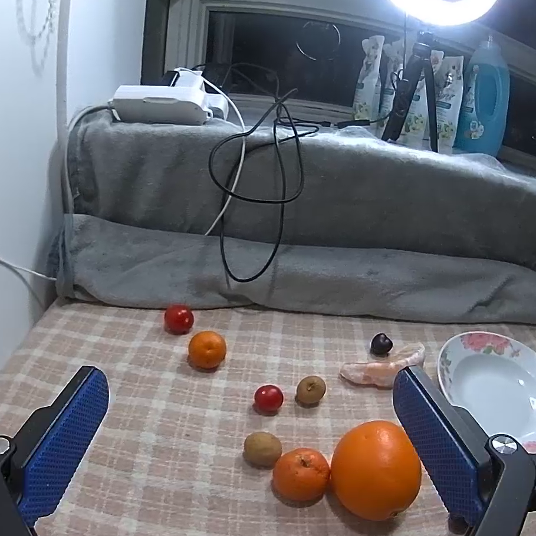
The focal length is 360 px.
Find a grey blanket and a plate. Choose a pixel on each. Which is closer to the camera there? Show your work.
Grey blanket: pixel (400, 233), depth ≈ 44.4 cm
Plate: pixel (488, 374), depth ≈ 33.8 cm
Depths: 33.8 < 44.4
Answer: plate
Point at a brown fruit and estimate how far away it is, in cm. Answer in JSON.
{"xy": [262, 448], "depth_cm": 24.6}
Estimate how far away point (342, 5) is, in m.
0.879
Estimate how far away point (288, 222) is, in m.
0.445
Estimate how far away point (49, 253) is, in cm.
38.7
